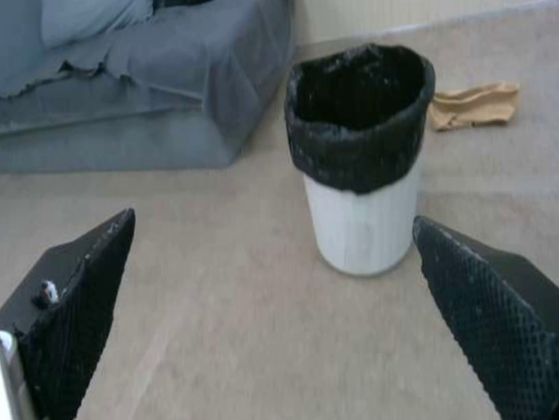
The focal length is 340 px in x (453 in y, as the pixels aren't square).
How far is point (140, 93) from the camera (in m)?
1.018
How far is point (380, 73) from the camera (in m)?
0.645
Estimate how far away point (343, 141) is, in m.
0.499
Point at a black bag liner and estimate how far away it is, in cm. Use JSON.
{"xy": [358, 102], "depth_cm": 69.3}
